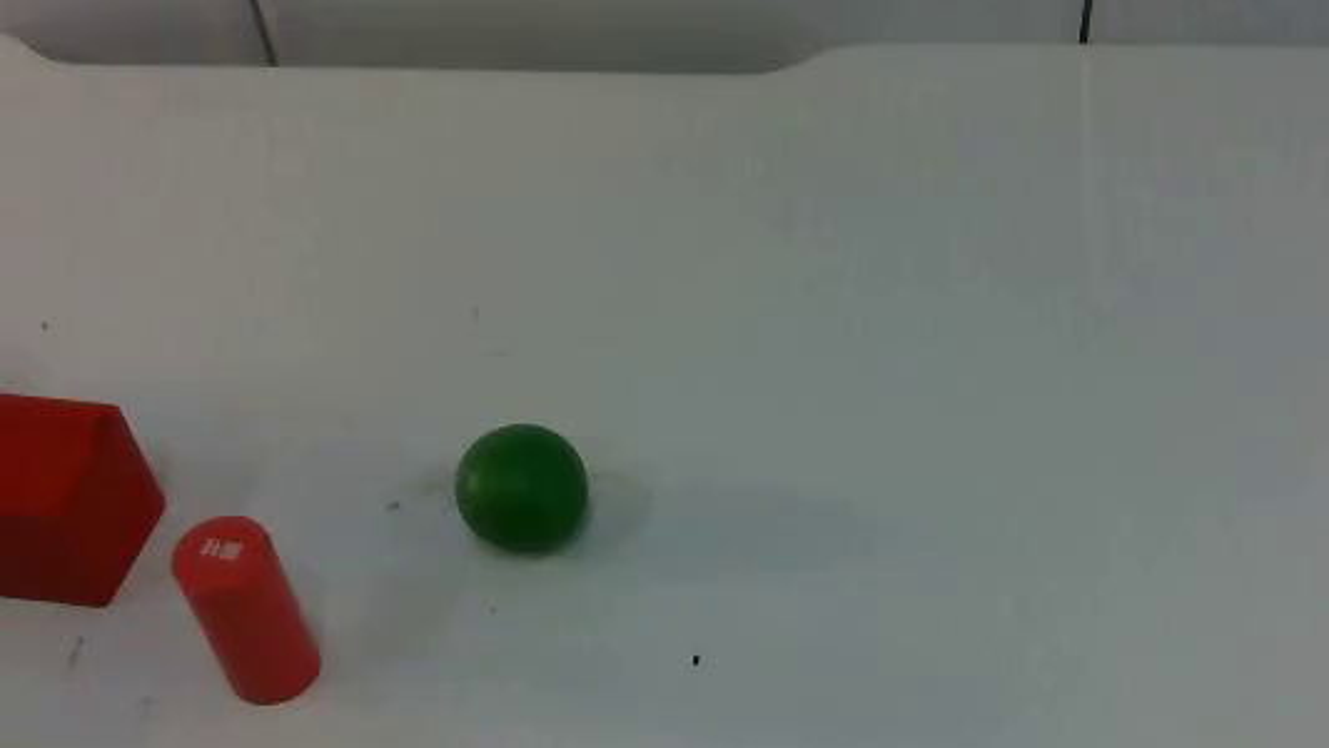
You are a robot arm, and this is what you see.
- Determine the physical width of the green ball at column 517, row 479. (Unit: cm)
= 4.3
